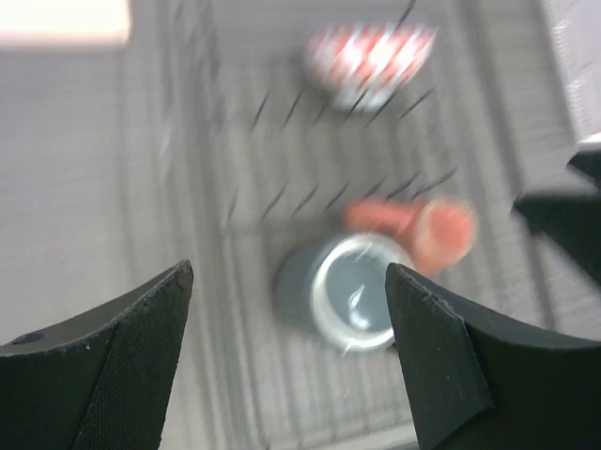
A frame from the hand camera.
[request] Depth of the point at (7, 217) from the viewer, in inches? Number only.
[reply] 12.3
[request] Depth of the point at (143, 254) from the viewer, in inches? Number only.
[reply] 13.0
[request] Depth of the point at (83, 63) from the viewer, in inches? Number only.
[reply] 13.8
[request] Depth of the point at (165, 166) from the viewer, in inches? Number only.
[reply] 13.7
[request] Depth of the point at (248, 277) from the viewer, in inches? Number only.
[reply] 13.6
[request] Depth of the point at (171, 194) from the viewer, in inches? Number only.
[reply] 13.6
